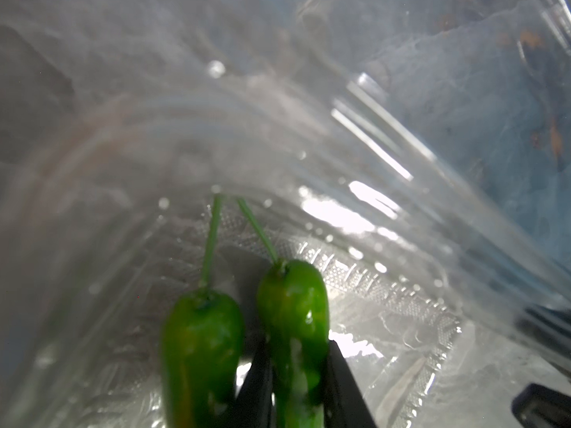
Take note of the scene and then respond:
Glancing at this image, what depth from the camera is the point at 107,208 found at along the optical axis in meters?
0.078

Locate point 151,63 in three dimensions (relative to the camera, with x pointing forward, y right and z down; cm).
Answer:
(7.3, -3.6, -3.9)

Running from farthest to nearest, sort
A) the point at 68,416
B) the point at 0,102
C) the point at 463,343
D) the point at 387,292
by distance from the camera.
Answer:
the point at 463,343 > the point at 387,292 > the point at 68,416 > the point at 0,102

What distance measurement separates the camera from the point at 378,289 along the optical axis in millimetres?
111

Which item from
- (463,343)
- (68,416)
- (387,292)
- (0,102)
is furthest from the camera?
(463,343)

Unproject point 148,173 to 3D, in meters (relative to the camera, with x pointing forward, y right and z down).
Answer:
(0.078, -0.040, -0.011)

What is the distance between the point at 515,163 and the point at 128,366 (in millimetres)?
176

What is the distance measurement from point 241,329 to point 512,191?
0.137m

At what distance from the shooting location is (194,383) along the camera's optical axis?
76 mm

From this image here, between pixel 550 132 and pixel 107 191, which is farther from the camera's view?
pixel 550 132

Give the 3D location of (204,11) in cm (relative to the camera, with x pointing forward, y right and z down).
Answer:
(7.3, -2.2, -5.3)

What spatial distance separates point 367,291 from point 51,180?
0.110 meters

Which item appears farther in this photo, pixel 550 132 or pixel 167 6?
pixel 550 132

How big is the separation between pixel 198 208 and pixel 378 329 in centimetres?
9.0

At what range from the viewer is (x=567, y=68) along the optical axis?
115 mm

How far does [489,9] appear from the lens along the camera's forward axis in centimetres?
9.7

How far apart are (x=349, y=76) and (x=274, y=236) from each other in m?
0.058

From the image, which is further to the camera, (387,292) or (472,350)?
(472,350)

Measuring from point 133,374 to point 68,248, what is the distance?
0.143 feet

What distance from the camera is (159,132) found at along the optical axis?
77 mm

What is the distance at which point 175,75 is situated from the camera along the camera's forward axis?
0.245 ft

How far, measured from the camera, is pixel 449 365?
0.441 feet

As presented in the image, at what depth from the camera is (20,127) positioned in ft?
0.225
